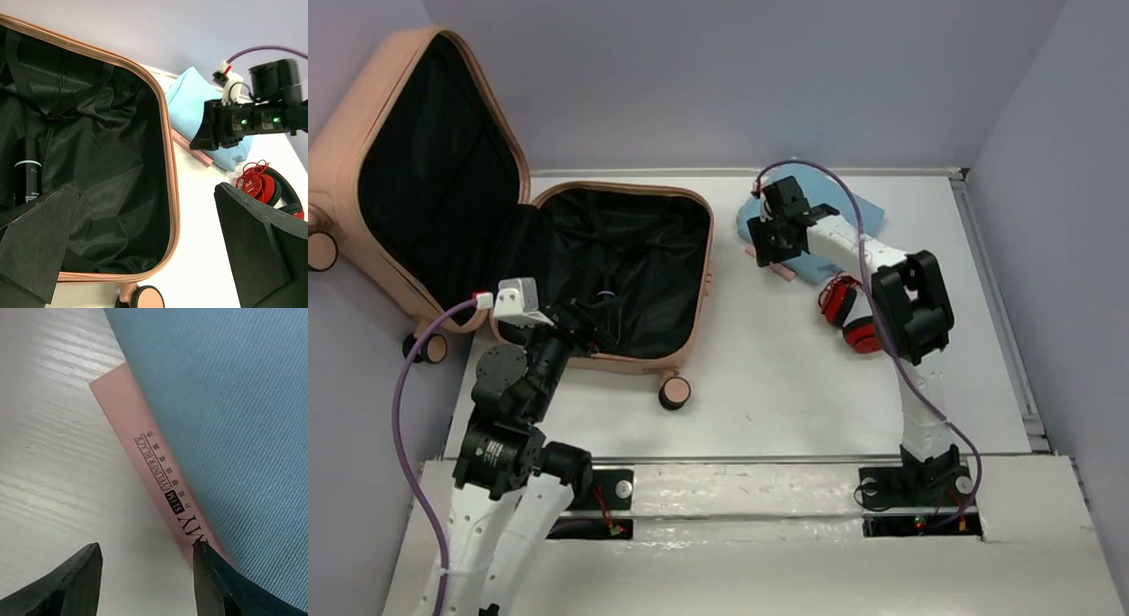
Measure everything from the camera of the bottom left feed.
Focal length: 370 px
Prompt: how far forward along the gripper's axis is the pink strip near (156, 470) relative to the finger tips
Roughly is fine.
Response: 4 centimeters

